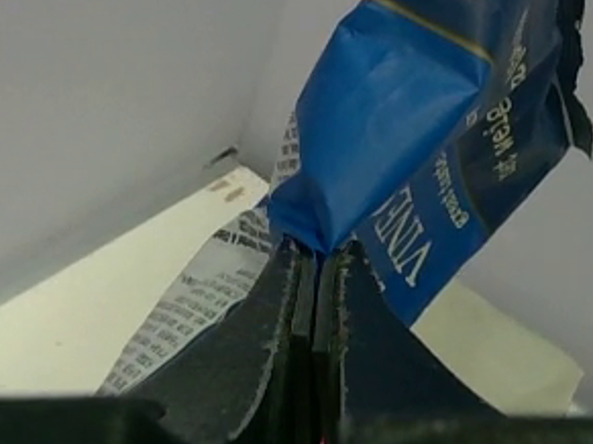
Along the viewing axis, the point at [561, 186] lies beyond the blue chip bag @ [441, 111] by 58 cm.
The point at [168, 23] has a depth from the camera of 67 cm.
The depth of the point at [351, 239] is 14 cm.
